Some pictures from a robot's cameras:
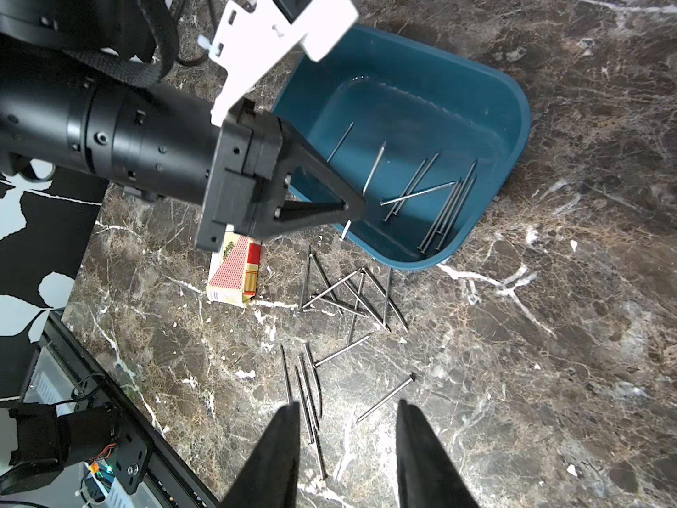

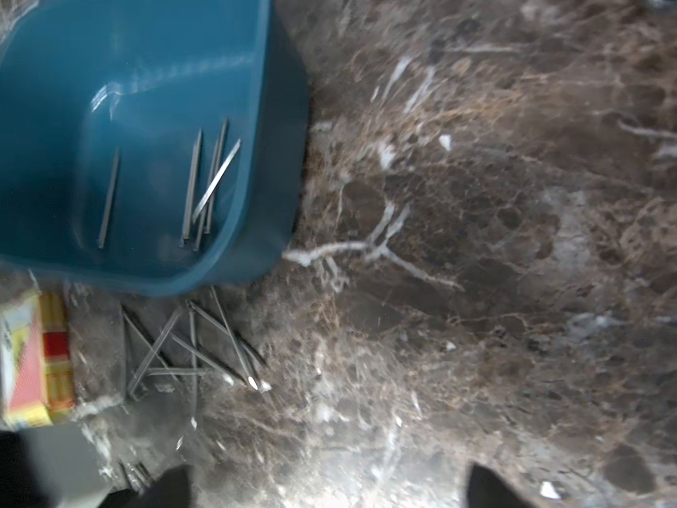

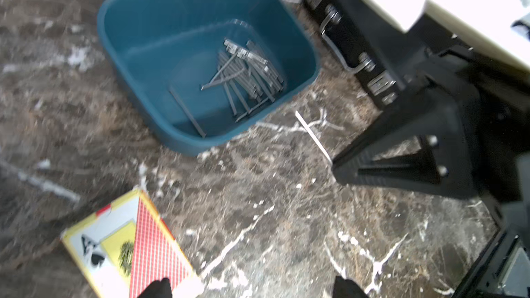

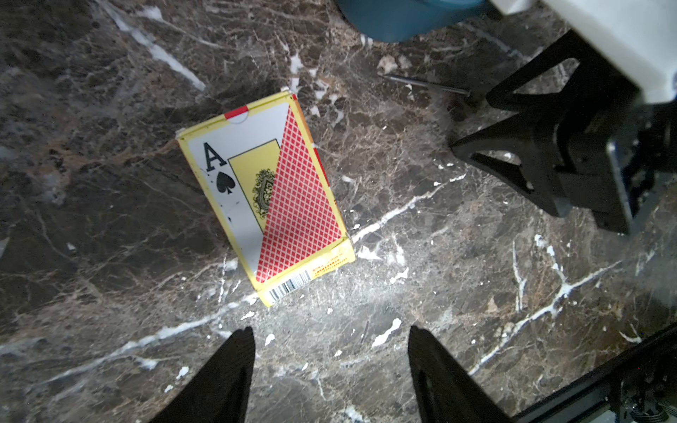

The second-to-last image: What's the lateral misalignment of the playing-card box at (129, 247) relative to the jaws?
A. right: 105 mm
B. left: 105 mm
B
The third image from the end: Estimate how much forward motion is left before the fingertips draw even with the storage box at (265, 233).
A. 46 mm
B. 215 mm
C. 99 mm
C
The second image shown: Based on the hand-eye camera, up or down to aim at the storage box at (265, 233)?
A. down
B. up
B
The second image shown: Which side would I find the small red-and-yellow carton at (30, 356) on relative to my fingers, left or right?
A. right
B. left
B
